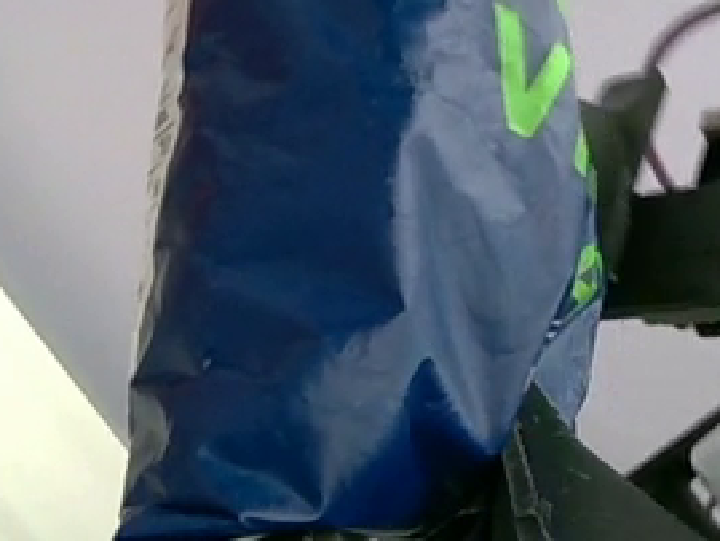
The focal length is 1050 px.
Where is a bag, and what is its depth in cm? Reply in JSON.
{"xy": [378, 261], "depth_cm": 9.4}
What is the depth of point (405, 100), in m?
0.100
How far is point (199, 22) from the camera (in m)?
0.105
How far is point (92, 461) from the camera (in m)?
0.730
